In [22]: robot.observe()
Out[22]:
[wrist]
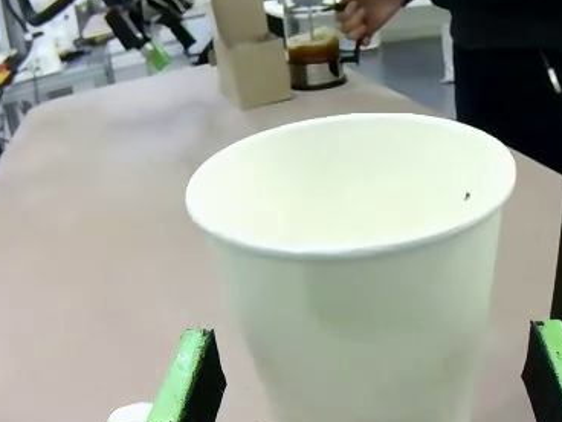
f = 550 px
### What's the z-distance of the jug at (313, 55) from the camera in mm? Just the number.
851

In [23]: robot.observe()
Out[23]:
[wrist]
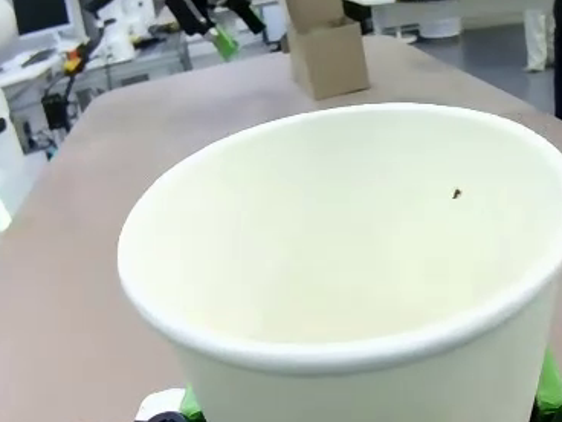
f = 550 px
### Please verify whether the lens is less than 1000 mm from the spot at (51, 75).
No

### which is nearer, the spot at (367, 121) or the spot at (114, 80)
spot at (367, 121)

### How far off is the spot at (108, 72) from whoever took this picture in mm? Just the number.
2200

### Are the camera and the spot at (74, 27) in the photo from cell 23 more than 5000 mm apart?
No

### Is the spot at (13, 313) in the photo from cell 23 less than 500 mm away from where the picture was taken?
Yes

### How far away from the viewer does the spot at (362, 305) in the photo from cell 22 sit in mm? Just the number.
118

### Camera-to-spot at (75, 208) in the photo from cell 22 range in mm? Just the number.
571

